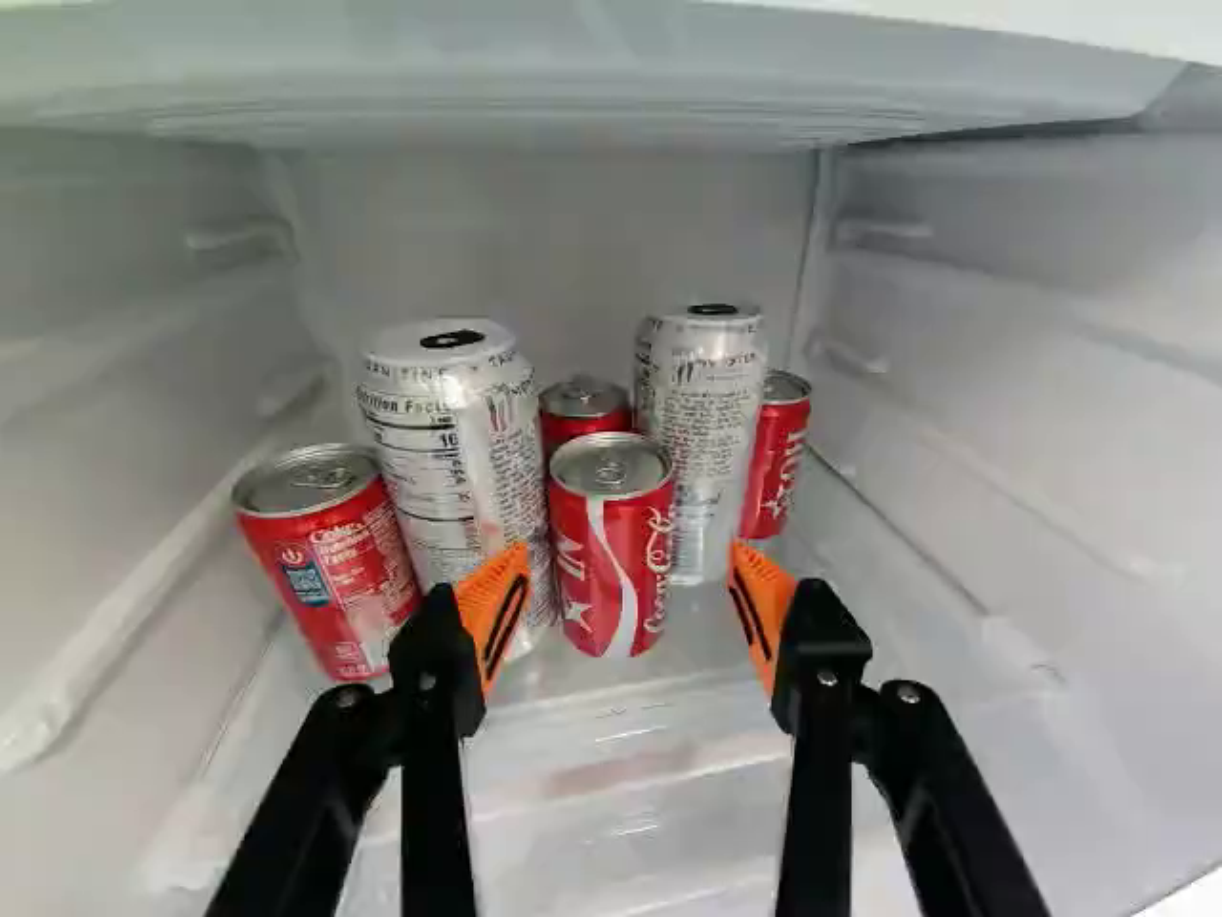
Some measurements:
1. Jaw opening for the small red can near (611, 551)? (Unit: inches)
I'd put it at 2.1 in.
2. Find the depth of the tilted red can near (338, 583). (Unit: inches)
7.3 in.
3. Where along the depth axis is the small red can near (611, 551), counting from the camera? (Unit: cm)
Depth: 19.1 cm.
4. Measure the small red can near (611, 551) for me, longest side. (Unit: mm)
109 mm, roughly.
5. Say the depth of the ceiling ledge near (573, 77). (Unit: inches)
Roughly 3.8 in from the viewpoint.
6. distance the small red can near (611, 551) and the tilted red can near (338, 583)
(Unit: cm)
11.3 cm
